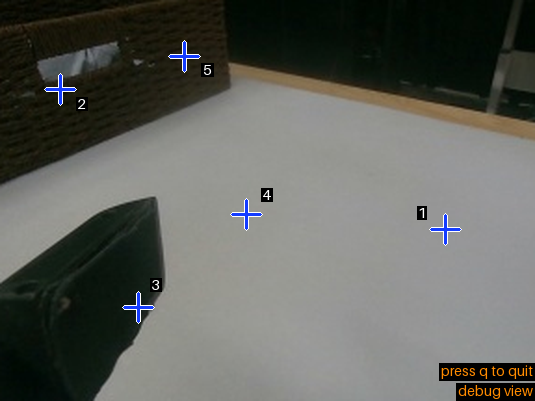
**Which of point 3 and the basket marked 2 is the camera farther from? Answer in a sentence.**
The basket marked 2 is more distant.

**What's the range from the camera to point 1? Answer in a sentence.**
Its depth is about 10.9 in.

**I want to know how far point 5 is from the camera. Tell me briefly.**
Estimated at 18.7 in.

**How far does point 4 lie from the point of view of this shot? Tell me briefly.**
Maybe 12.3 in.

